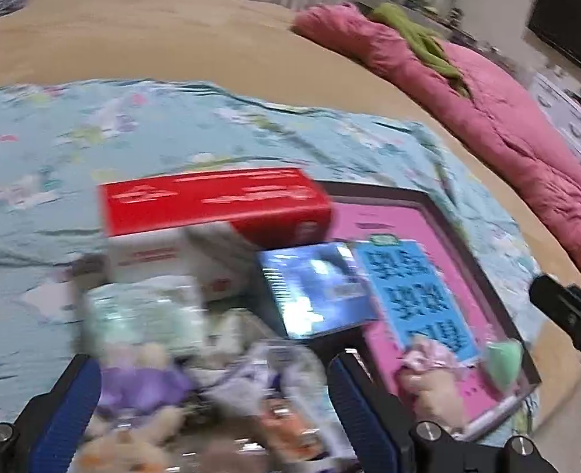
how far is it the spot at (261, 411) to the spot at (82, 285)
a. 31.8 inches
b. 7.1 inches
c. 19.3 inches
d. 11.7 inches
b
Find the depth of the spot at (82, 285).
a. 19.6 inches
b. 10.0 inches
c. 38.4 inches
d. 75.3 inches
b
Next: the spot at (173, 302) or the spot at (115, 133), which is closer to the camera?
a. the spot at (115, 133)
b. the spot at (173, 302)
b
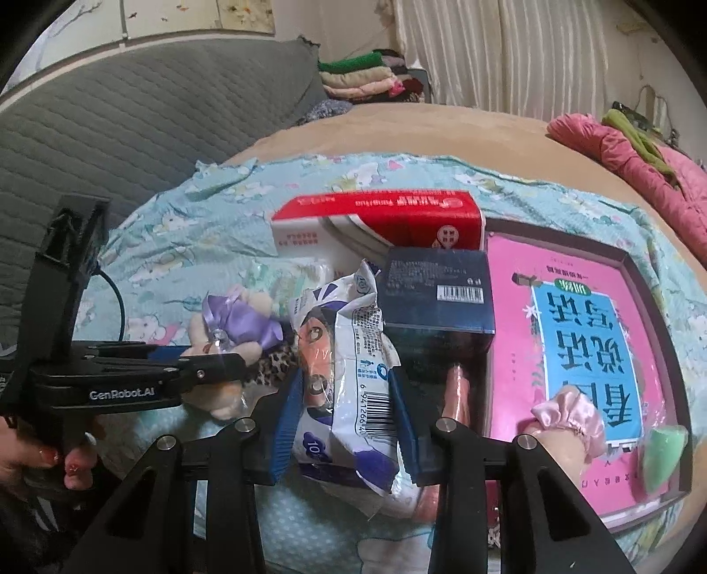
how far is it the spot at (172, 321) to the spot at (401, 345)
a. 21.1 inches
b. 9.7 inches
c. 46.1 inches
b
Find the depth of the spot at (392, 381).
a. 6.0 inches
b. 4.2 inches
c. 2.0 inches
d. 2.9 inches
b
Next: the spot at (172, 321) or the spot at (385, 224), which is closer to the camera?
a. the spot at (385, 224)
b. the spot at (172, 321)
a
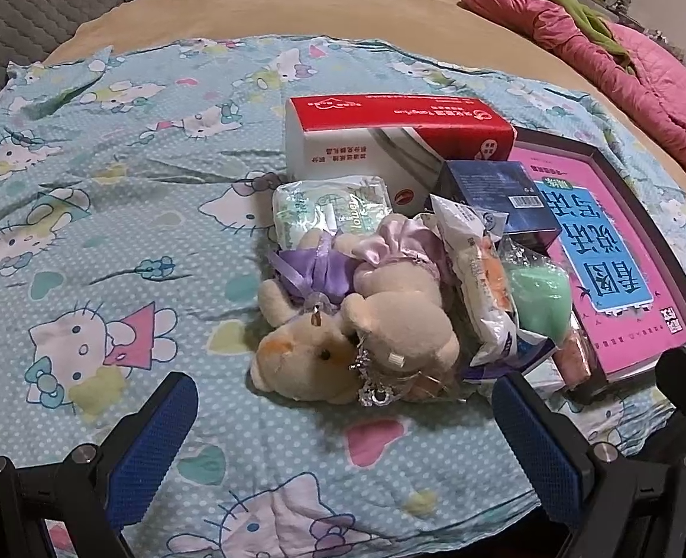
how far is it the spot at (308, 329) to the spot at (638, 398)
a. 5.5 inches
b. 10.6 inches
b
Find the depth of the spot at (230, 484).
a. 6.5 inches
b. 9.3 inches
a
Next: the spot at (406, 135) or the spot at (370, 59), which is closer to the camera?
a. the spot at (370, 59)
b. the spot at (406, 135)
b
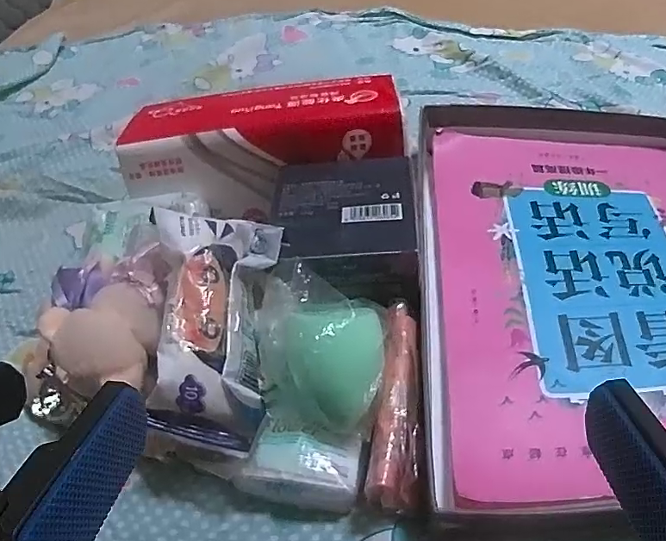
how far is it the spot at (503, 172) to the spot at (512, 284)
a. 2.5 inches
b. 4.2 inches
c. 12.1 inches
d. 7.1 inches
b
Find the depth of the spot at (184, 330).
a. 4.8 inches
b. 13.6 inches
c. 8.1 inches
c
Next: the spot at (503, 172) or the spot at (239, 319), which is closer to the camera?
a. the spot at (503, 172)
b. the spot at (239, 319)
b
